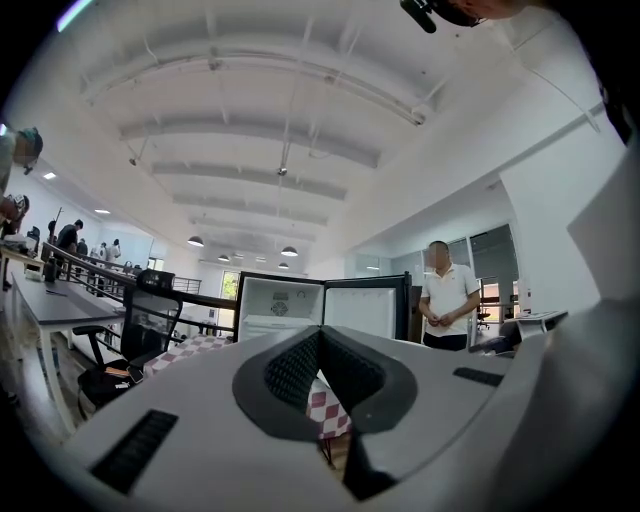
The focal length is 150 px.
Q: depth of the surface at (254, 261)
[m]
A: 5.70 m from the camera.
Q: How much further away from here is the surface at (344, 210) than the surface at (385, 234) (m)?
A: Estimated 1.37 m.
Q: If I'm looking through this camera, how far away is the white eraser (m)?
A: I can't spot any white eraser.
